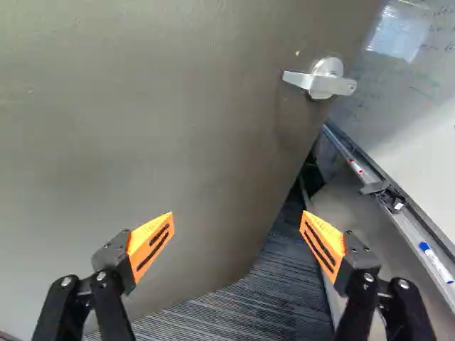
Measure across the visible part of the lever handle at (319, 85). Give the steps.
Actual size ~ 8.1 cm
Edge pixels: (316, 61), (322, 99)
Size in pixels = sqrt((322 - 316)**2 + (99 - 61)**2) = 38 px
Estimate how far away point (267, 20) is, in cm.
25.1
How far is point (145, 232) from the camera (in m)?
0.141
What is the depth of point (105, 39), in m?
0.200
